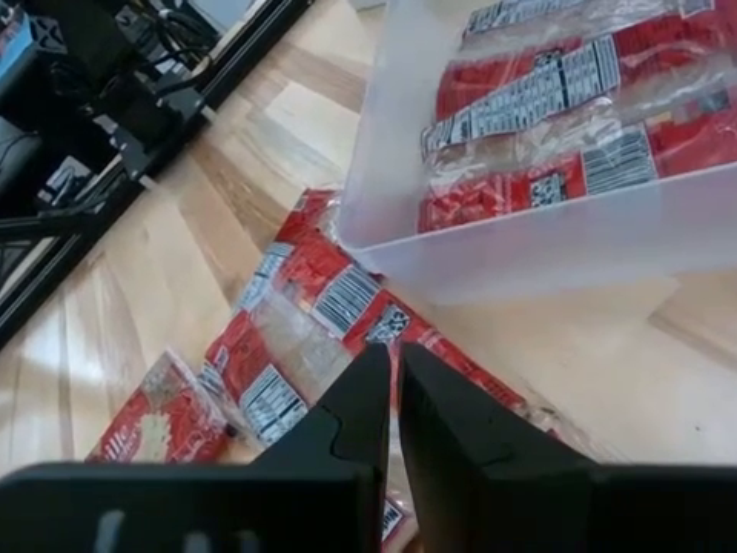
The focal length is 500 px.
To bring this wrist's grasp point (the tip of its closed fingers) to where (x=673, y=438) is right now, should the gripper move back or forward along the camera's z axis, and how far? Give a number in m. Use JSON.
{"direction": "forward", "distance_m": 0.067}

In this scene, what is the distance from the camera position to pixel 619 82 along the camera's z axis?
25.5 centimetres

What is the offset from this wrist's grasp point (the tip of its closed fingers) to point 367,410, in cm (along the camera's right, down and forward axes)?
(-0.6, 0.0, -3.8)

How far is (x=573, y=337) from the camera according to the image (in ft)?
0.704

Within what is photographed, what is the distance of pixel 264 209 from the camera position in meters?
0.410

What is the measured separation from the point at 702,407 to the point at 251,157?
0.407m

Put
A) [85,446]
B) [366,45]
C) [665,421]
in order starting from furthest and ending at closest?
[366,45] → [85,446] → [665,421]

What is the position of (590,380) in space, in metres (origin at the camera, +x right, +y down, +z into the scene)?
(0.088, 0.041, 0.202)

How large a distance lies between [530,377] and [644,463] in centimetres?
5.2

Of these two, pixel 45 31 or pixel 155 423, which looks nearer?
pixel 155 423

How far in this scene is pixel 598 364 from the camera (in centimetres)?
20.4

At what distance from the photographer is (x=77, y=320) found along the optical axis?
0.508m

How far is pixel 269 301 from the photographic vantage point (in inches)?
10.83

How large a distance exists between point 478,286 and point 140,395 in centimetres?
24.8

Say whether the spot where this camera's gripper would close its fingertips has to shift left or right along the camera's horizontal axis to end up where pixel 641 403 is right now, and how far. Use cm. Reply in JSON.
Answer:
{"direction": "right", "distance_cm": 9.5}

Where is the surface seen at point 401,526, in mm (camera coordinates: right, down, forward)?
(13, 103, 205)

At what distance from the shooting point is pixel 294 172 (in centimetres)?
41.3

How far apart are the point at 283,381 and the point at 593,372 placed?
0.459 ft

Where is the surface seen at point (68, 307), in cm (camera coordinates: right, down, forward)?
(-33.7, 3.5, 54.0)

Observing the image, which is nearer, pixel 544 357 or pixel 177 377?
pixel 544 357

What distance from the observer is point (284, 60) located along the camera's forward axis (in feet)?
1.813

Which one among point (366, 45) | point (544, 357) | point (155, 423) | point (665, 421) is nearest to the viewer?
point (665, 421)

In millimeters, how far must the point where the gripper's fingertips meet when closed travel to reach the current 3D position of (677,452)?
126

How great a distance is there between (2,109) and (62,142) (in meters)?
0.094

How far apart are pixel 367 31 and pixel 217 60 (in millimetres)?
234

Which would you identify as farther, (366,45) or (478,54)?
(366,45)

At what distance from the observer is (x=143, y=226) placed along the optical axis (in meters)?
0.534
